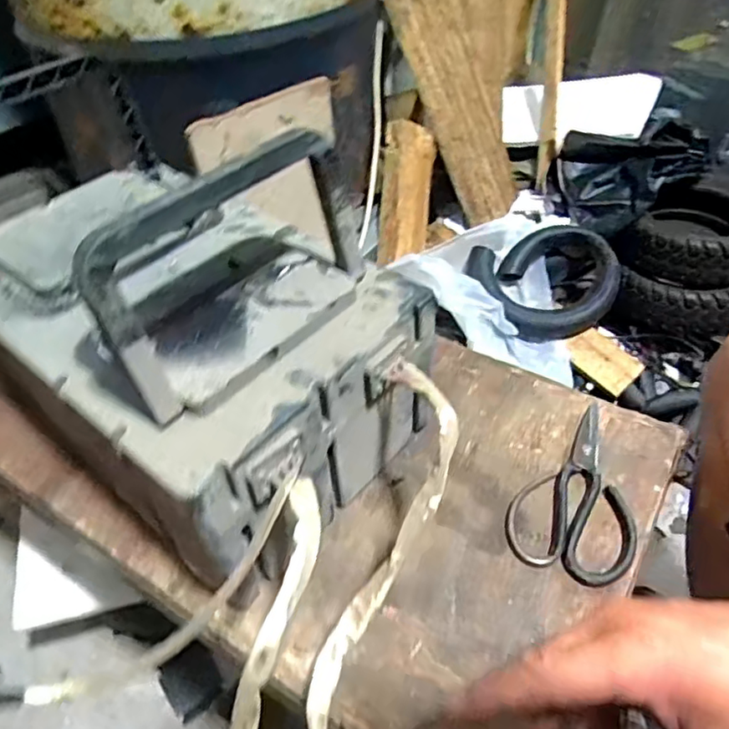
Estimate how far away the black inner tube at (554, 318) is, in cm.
99.6
